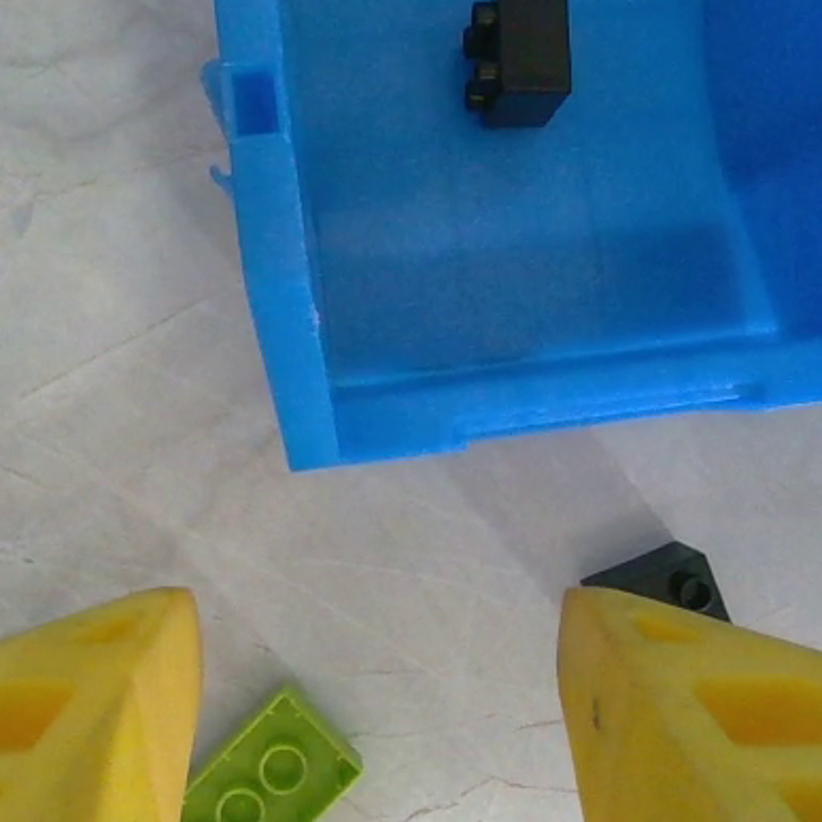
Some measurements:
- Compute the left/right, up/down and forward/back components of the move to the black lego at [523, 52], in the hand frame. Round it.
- Right: 4 centimeters, then up: 4 centimeters, then forward: 16 centimeters
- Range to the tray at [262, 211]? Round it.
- 14 centimeters
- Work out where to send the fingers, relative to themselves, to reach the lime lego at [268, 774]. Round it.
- Left: 3 centimeters, then down: 14 centimeters, then forward: 8 centimeters
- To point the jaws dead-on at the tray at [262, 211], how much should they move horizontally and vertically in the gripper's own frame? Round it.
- Left: 2 centimeters, then up: 3 centimeters
